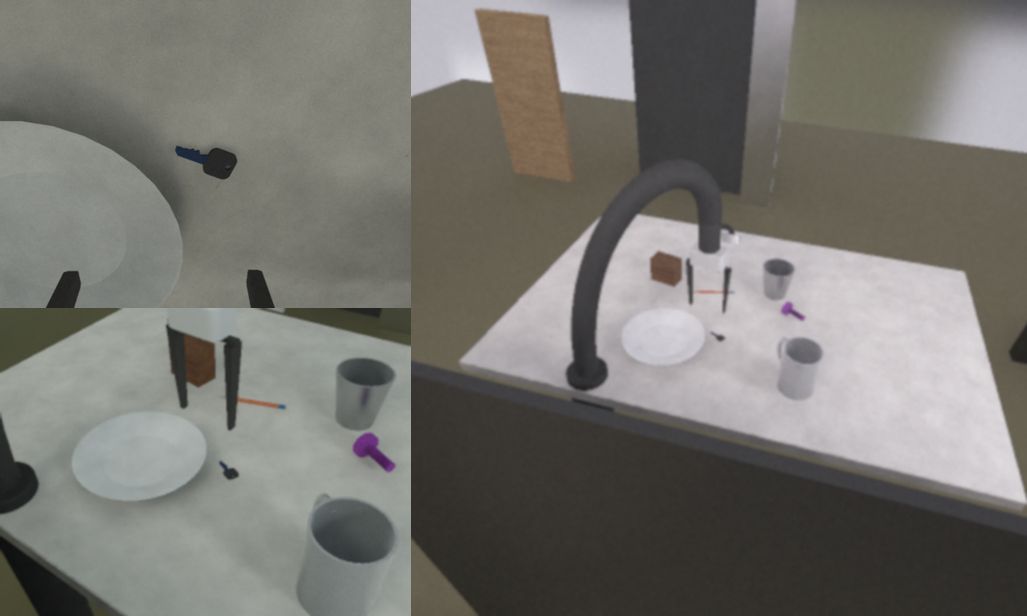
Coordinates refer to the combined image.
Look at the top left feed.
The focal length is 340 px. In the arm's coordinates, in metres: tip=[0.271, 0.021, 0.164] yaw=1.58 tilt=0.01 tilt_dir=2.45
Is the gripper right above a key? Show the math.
Key: at (211, 161)
Going straight down, the gripper lands at: (169, 174)
Offset right in the picture ≈ 0.028 m
Offset up in the picture ≈ 0.011 m
Picture right, in the arm's axes = (cos(yaw), sin(yaw)) = (cos(1.58), sin(1.58)) = (-0.009, 1.000)
Picture up, in the arm's axes = (-sin(yaw), cos(yaw)) = (-1.000, -0.009)
Move = offset right · picture right + offset up · picture up = 0.028 · (-0.009, 1.000) + 0.011 · (-1.000, -0.009) = (-0.011, 0.028) m
New position = tip + move = (0.271, 0.021) + (-0.011, 0.028) = (0.260, 0.049) m
Distance to move = √((-0.011)² + 0.028²) = 0.030 m
Lined up (within 0.02 m)? 0.030 ≥ 0.02, so no
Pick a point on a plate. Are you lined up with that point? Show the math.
Plate: at (48, 227)
Going straight down, the gripper lands at: (169, 174)
Offset right in the picture ≈ -0.089 m
Offset up in the picture ≈ -0.042 m
Picture right, in the arm's axes = (cos(yaw), sin(yaw)) = (cos(1.58), sin(1.58)) = (-0.009, 1.000)
Picture up, in the arm's axes = (-sin(yaw), cos(yaw)) = (-1.000, -0.009)
Move = offset right · picture right + offset up · picture up = -0.089 · (-0.009, 1.000) + (-0.042) · (-1.000, -0.009) = (0.043, -0.089) m
New position = tip + move = (0.271, 0.021) + (0.043, -0.089) = (0.314, -0.068) m
Distance to move = √(0.043² + (-0.089)²) = 0.099 m
Lined up (within 0.02 m)? 0.099 ≥ 0.02, so no
